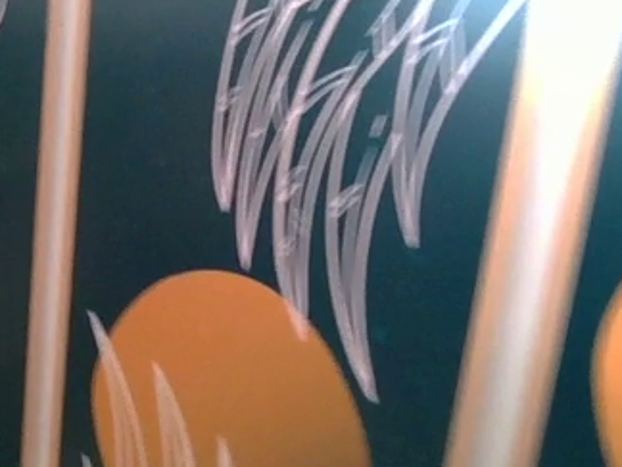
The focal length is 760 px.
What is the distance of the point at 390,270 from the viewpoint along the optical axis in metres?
0.45

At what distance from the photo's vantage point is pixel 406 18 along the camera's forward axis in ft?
1.42

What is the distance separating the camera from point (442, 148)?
431 millimetres

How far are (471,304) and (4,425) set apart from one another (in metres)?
0.42

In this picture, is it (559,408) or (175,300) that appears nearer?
(559,408)

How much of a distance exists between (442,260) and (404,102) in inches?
3.55

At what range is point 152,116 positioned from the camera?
1.708ft

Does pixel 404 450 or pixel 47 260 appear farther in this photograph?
pixel 47 260

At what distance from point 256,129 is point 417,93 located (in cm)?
10.5

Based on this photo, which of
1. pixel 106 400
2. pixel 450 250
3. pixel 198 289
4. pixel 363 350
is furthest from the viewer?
pixel 106 400

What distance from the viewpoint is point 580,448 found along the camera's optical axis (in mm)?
412

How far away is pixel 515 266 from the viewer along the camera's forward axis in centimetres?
41.9

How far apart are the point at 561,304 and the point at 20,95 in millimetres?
422

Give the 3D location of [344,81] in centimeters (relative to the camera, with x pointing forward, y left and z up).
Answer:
(45.3, -1.8, 8.8)

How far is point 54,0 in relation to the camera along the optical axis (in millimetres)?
553

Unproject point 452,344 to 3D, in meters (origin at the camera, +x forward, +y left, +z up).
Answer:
(0.438, -0.077, -0.062)

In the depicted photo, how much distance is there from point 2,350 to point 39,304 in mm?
67

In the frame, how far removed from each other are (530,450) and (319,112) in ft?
0.73

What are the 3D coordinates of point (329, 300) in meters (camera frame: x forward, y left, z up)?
(0.471, -0.010, -0.041)

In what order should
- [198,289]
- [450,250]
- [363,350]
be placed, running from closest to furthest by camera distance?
[450,250] → [363,350] → [198,289]

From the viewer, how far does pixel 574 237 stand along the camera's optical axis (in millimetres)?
405

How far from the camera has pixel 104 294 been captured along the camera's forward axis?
55.7 cm

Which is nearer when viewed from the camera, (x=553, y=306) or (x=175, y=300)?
(x=553, y=306)
